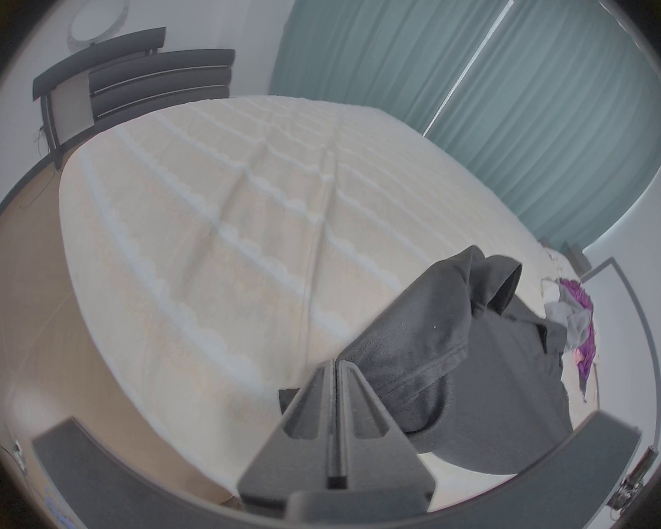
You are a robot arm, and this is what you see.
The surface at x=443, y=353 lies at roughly 156 mm from the camera.
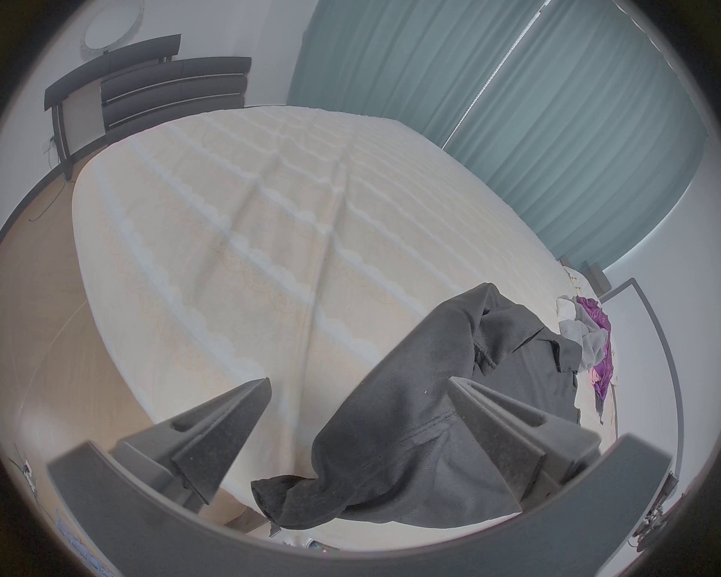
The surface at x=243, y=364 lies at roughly 117 mm from the camera.
